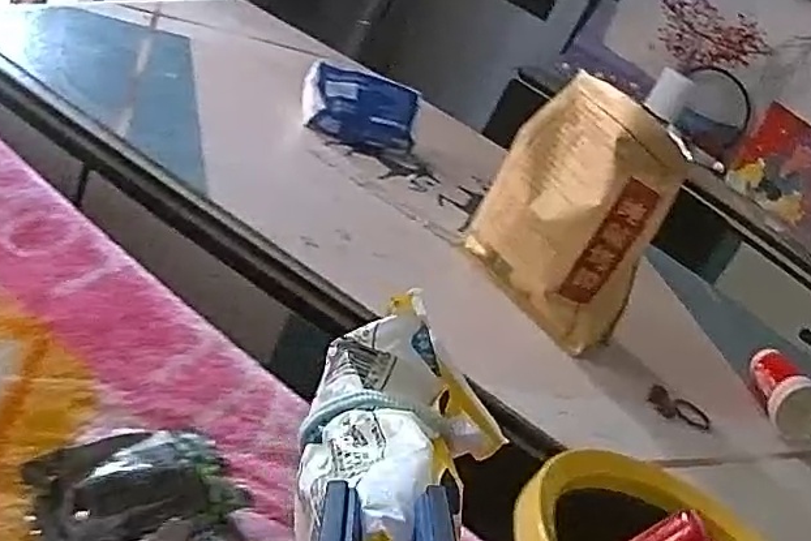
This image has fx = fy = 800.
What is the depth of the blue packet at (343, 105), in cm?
110.0
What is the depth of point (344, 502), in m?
0.110
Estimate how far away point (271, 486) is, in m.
0.319
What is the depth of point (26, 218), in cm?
38.4
